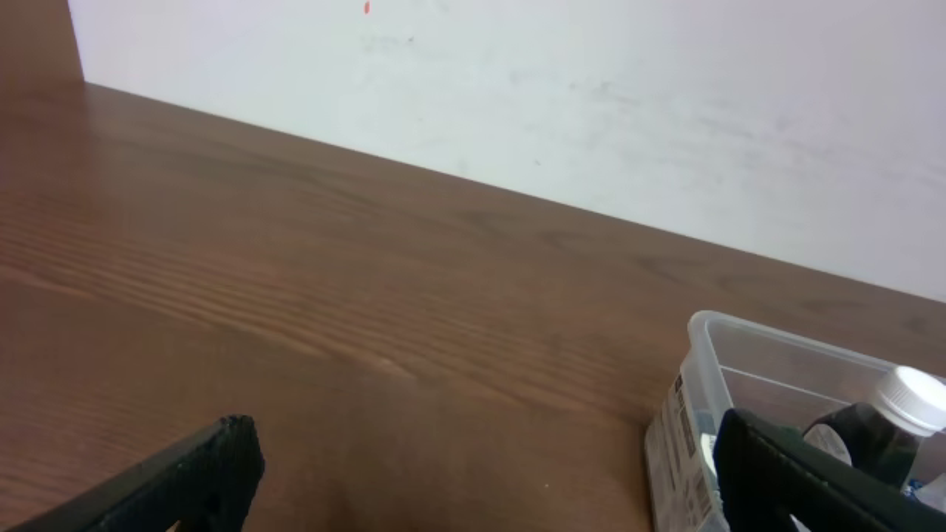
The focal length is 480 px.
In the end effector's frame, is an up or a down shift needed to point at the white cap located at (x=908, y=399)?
Down
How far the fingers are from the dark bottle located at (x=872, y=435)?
26.0cm
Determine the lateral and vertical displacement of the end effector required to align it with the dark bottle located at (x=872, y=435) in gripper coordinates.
20.6cm right / 11.4cm down
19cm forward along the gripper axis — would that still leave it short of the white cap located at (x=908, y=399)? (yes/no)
No
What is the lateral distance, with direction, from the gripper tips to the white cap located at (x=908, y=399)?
21.3cm right
